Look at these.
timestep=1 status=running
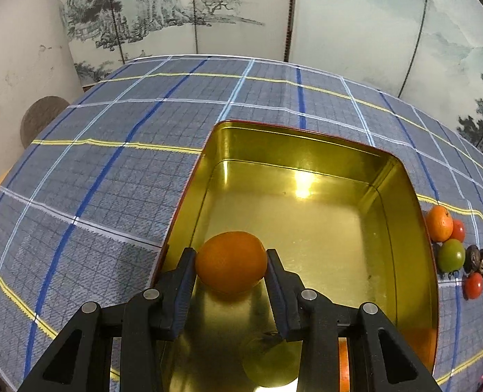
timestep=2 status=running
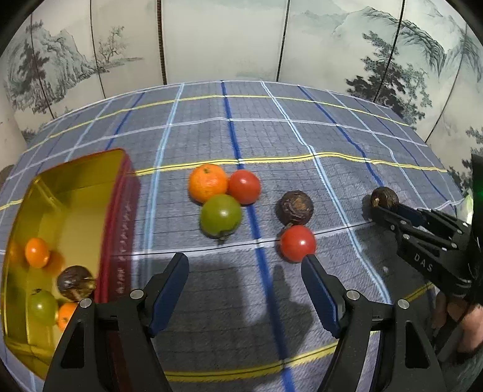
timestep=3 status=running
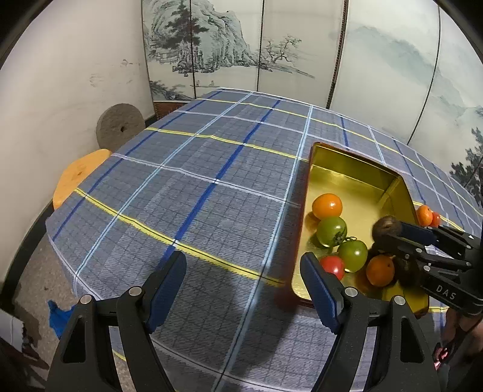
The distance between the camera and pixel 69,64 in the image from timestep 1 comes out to 35.9 inches.
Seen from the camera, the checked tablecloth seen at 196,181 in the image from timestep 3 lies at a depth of 10.4 inches.
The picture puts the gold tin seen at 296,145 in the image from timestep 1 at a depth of 6.8 inches.
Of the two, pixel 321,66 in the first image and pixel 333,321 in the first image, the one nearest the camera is pixel 333,321 in the first image.
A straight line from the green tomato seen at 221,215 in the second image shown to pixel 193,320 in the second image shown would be 3.5 inches long.
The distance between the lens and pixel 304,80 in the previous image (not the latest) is 28.1 inches.
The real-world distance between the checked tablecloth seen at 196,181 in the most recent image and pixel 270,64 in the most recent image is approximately 39.3 inches.
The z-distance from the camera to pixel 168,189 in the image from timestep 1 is 7.3 inches.
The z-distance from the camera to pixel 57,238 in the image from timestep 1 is 5.7 inches.
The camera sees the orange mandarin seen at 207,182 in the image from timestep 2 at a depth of 6.8 inches.
